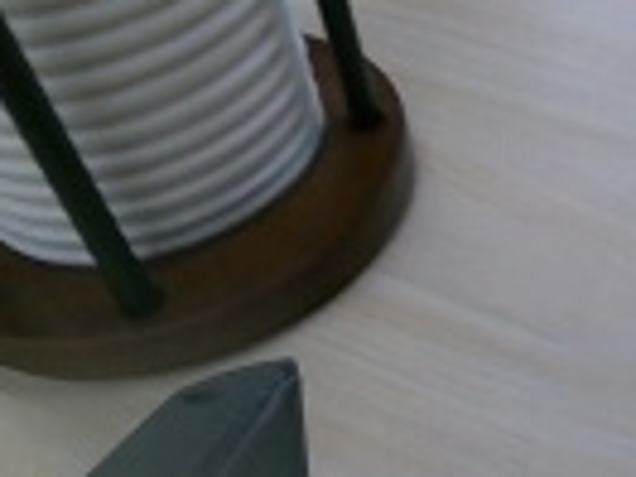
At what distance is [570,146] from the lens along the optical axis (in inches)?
9.16

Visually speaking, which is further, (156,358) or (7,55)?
(156,358)

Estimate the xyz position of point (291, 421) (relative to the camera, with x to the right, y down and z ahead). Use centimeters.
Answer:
(-0.2, 1.6, 9.2)

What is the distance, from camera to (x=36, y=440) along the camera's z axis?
0.207 meters

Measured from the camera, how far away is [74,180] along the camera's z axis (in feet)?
0.610

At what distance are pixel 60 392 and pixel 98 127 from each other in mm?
52

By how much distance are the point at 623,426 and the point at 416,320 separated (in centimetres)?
4.8

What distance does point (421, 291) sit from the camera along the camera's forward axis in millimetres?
211

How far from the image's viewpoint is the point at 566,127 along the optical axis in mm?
238

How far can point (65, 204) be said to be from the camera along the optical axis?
7.44 inches

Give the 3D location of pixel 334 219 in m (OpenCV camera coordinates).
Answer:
(0.004, -0.004, 0.213)

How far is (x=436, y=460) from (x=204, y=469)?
0.105 m

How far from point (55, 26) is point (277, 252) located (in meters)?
0.054

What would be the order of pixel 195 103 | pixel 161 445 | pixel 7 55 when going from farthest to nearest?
pixel 195 103, pixel 7 55, pixel 161 445

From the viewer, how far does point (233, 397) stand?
0.303 ft

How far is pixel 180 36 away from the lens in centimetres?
19.6

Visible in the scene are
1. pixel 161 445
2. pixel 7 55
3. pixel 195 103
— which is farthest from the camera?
pixel 195 103

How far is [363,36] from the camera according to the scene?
28.6 cm

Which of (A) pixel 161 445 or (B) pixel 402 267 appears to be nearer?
(A) pixel 161 445

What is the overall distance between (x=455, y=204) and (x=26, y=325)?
0.283 ft

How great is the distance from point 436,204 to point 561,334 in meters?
0.048

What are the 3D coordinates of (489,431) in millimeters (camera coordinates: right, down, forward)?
(29, 34, 181)

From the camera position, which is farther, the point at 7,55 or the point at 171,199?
the point at 171,199
